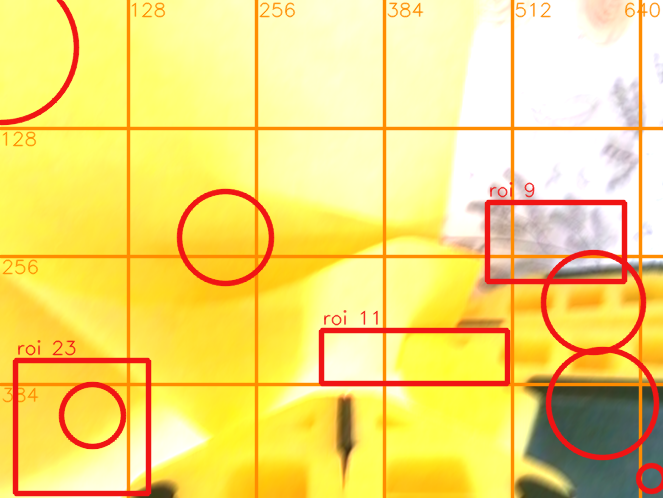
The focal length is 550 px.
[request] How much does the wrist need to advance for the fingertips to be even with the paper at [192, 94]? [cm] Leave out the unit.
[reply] 1.7
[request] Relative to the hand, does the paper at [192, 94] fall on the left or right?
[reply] left
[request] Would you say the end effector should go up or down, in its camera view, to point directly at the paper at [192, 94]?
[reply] up
